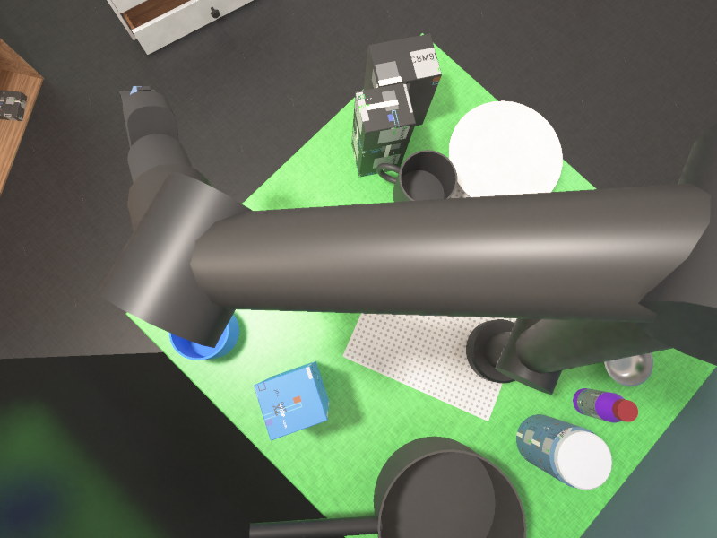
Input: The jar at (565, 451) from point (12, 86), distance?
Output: about 175.8 cm
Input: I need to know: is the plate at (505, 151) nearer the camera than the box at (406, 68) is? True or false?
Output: false
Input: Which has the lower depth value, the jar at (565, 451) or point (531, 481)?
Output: the jar at (565, 451)
